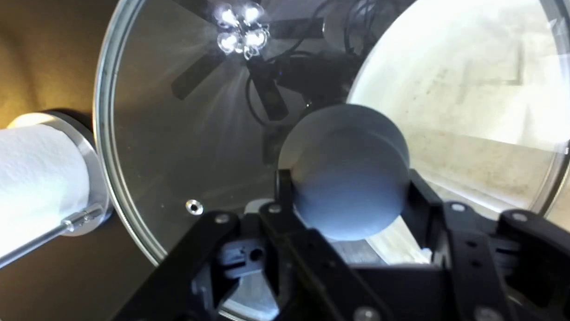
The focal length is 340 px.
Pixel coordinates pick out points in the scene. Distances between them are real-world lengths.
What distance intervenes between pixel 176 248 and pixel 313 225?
67mm

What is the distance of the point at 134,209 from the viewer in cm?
22.8

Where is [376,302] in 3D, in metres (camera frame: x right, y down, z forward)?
(0.020, 0.030, 0.073)

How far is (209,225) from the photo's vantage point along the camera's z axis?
11.2 centimetres

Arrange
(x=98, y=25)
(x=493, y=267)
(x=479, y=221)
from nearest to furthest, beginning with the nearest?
1. (x=493, y=267)
2. (x=479, y=221)
3. (x=98, y=25)

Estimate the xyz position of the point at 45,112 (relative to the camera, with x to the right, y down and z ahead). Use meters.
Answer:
(-0.288, -0.058, 0.410)

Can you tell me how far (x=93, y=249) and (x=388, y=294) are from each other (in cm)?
47.6

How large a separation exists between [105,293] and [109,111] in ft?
1.20

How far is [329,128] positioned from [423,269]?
7.7 centimetres

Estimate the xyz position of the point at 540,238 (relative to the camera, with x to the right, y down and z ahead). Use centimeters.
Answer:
(7.9, 2.4, 10.6)

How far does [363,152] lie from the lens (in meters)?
0.15

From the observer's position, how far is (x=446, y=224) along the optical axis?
11.3 cm

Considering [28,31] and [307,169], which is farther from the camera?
[28,31]

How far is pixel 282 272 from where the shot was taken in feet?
0.34

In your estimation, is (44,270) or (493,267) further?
(44,270)

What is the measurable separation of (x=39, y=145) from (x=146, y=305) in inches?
14.62

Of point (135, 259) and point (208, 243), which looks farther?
point (135, 259)

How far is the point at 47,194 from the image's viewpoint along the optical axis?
1.181 ft

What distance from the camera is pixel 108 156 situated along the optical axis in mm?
218

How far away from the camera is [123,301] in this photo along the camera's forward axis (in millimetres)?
466

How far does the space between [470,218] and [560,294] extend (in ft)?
0.10

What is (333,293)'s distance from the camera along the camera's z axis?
0.249 feet

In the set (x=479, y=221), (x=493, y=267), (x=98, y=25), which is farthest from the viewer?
(x=98, y=25)
